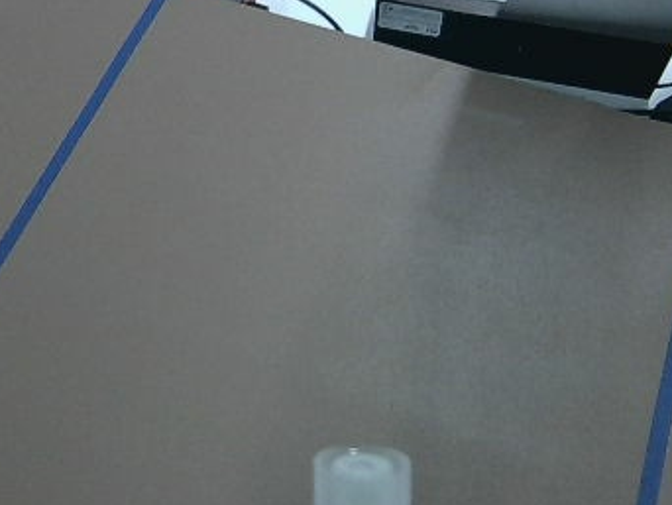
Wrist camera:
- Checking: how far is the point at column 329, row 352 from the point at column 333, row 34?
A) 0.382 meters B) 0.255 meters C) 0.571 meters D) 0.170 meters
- B) 0.255 meters
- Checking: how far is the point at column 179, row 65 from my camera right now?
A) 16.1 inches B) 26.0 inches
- B) 26.0 inches
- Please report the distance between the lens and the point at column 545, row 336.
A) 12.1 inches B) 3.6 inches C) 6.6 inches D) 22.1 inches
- D) 22.1 inches
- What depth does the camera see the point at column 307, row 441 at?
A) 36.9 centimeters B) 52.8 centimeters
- B) 52.8 centimeters
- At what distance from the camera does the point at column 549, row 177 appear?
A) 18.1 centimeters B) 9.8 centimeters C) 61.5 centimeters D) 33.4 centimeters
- C) 61.5 centimeters
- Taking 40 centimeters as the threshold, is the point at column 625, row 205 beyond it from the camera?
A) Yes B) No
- A) Yes
